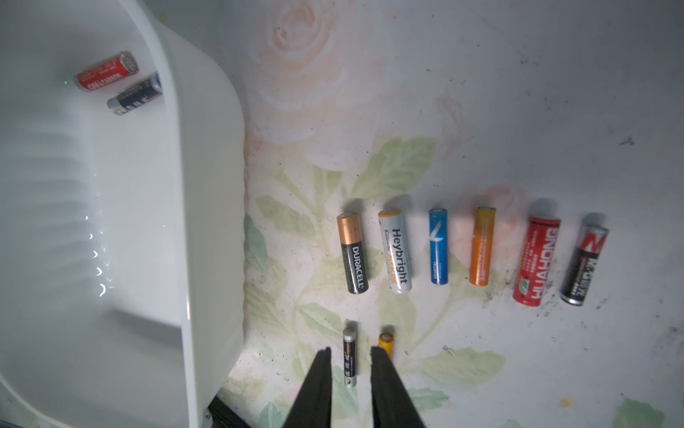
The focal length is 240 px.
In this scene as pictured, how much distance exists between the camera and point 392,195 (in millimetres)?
148

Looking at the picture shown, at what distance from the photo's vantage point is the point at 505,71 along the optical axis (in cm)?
12.3

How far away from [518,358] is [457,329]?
4.3 centimetres

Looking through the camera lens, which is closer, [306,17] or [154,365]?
[306,17]

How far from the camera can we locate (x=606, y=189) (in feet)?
0.416

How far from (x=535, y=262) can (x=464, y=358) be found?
7.9 cm

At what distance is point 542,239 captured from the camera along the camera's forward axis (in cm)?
12.7

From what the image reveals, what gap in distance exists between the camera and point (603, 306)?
0.141m

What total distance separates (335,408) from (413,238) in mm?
151

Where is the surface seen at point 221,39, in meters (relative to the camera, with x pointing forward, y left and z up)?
(0.145, 0.074, 0.102)

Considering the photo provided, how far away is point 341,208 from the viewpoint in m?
0.156

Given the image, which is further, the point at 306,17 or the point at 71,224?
the point at 71,224

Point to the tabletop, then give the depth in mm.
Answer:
(480, 111), 129 mm

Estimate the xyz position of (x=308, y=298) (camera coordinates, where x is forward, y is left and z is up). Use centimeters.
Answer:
(17.7, 2.6, -5.4)

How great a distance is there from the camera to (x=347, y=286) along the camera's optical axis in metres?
0.157

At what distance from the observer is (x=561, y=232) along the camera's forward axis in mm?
136

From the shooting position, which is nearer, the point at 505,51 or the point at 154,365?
the point at 505,51

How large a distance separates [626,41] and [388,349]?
0.647 ft
